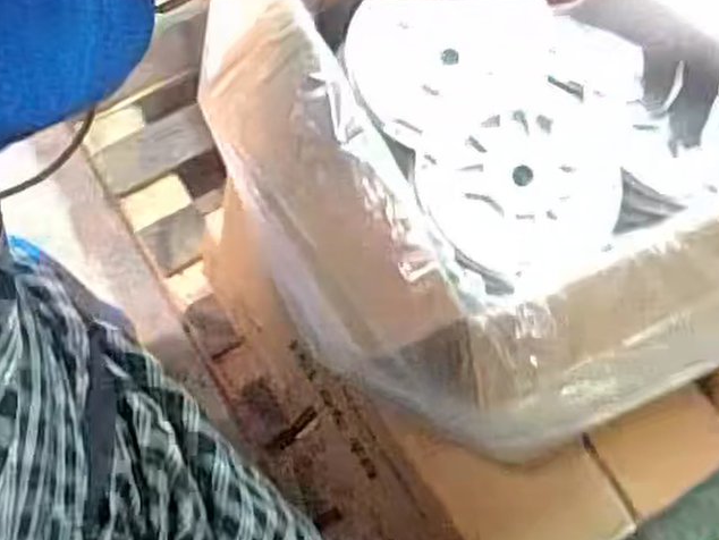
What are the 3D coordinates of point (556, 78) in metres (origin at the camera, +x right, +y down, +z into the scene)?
(0.133, -0.132, 0.613)

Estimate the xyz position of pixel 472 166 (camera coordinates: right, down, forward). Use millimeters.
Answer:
(73, -69, 587)

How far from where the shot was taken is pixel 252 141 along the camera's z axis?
608 millimetres

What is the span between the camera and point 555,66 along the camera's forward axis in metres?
0.61

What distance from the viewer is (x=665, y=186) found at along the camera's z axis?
2.024 feet

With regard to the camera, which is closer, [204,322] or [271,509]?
[271,509]

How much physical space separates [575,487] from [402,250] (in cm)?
29.6

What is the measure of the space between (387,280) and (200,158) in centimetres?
75.7

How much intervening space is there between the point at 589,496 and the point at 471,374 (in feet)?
0.70

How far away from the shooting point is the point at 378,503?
100.0 centimetres

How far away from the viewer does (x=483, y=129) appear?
1.947 ft

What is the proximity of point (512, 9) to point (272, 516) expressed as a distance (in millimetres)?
374

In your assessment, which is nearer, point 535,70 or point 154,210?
point 535,70

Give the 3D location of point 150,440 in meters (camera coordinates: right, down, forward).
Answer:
(-0.115, 0.094, 0.474)

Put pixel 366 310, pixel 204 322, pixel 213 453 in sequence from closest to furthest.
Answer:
1. pixel 213 453
2. pixel 366 310
3. pixel 204 322

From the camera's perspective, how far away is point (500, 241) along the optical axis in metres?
0.58

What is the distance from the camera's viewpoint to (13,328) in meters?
0.32

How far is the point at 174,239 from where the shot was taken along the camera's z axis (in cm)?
120.1

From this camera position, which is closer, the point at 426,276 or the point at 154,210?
the point at 426,276

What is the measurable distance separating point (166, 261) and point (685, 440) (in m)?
0.71

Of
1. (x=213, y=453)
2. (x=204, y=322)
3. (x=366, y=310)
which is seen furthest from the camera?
(x=204, y=322)

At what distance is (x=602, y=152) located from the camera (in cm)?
61.2

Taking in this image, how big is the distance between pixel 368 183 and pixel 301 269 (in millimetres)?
105
